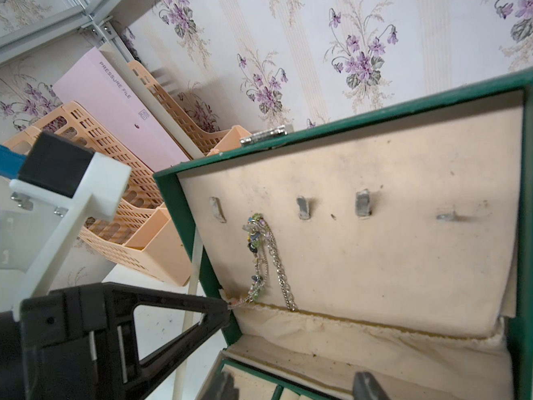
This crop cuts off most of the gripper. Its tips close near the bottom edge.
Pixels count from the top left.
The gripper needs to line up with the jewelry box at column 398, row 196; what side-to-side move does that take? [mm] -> 57mm right.
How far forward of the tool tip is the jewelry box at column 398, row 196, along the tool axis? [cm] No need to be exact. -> ~7cm.
